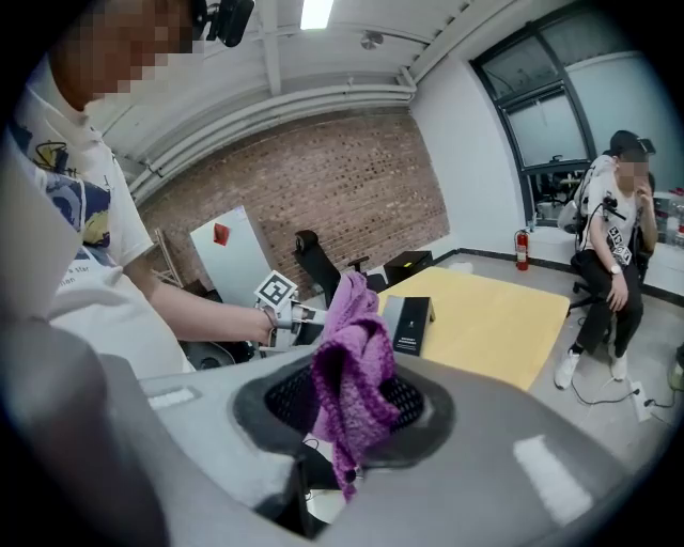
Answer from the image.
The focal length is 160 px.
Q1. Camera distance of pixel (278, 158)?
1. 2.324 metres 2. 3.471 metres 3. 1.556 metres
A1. 3

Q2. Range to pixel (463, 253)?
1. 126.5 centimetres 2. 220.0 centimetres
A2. 2

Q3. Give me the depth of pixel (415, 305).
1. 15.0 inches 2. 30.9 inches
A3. 1

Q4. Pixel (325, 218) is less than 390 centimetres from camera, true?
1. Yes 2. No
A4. 1

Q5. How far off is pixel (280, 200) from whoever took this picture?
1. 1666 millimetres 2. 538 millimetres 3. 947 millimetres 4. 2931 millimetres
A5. 1

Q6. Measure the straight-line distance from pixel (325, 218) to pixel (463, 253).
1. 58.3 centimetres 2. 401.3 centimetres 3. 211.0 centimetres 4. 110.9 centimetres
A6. 3

